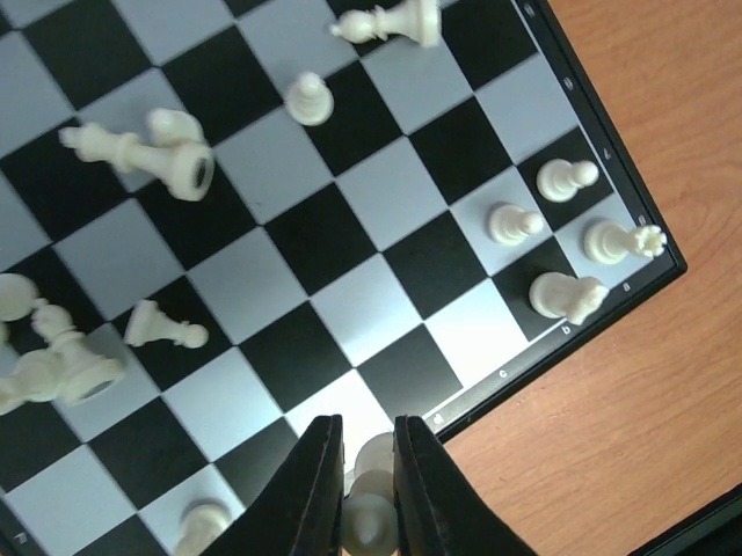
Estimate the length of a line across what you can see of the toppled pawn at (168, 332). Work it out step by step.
Actual span ~ 2.5 cm
Opposite edges: (130, 319), (204, 344)
Apparent span = sqrt((204 - 130)**2 + (344 - 319)**2) = 78 px
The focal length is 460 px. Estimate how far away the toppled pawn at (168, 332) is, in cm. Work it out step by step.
Depth = focal length * actual span / apparent span = 460 * 2.5 / 78 = 14.7 cm
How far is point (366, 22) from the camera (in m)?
0.16
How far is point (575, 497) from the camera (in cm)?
20.7
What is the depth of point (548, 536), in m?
0.21
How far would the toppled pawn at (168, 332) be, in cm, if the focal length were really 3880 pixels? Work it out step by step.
Depth = focal length * actual span / apparent span = 3880 * 2.5 / 78 = 124.4 cm
